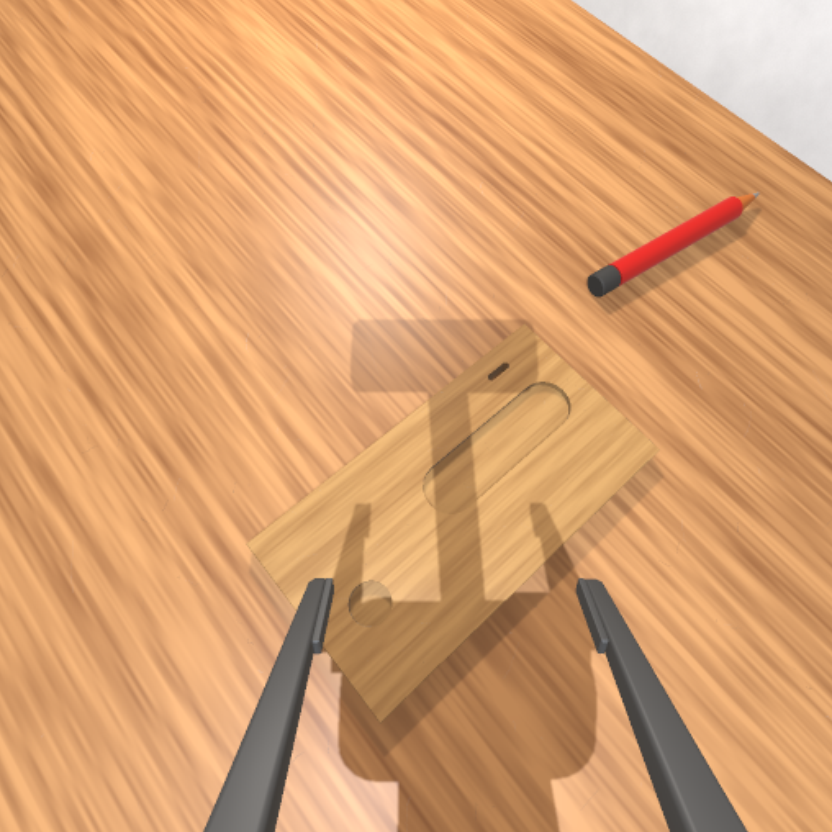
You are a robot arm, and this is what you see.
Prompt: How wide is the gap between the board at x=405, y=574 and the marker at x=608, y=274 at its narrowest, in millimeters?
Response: 55

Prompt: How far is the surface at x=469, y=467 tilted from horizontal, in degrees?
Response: 0

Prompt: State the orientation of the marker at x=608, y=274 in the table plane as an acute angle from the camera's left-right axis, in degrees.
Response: 32

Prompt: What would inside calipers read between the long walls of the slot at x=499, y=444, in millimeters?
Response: 29

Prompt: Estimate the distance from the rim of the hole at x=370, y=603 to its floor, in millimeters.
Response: 5

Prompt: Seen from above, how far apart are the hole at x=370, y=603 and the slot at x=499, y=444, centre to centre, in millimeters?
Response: 106

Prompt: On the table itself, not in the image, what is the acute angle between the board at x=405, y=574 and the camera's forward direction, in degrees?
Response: 48

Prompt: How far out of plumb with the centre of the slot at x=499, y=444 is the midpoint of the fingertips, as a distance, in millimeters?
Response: 85

